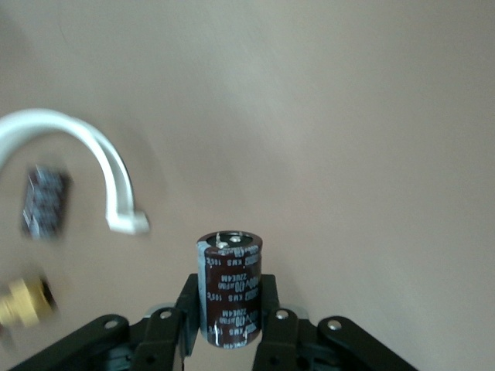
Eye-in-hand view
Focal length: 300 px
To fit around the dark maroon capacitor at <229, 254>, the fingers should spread three centimetres.
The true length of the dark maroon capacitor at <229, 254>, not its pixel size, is five centimetres.
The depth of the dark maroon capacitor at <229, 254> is twelve centimetres.
